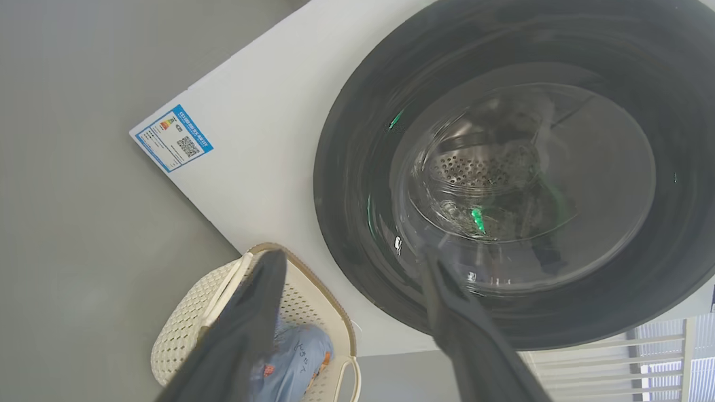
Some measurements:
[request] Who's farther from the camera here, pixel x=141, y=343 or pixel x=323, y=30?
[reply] pixel x=141, y=343
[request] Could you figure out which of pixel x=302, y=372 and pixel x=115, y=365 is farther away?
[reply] pixel x=302, y=372
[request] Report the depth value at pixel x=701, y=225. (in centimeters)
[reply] 34 centimeters
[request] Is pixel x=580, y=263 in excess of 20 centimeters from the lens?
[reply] yes
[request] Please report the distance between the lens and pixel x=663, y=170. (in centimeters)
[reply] 33 centimeters
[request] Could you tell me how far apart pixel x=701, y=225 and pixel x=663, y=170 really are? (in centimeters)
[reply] 8 centimeters
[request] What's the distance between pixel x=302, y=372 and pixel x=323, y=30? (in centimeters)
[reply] 46 centimeters
